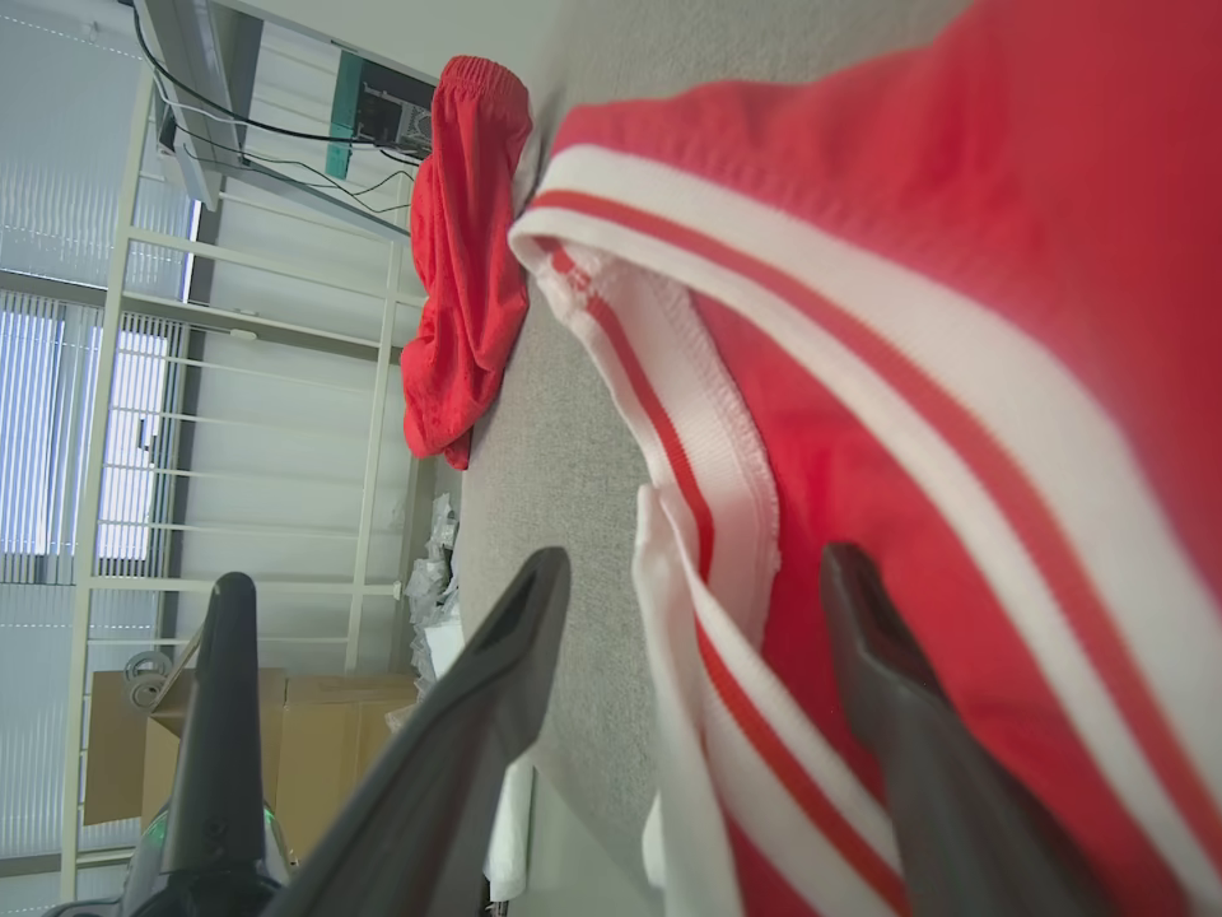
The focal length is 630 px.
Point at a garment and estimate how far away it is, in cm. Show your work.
Pixel: (453, 361)
Opposite edges: (455, 466), (480, 58)
Span in the image = √((480 − 455)² + (466 − 58)²) = 409 px
True span ≈ 23.9 cm
Depth = focal length × true span / span in the image = 630 × 23.9 / 409 = 36.8 cm
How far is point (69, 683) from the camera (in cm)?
199.5
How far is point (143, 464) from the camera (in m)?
2.064
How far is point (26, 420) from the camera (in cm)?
189.8
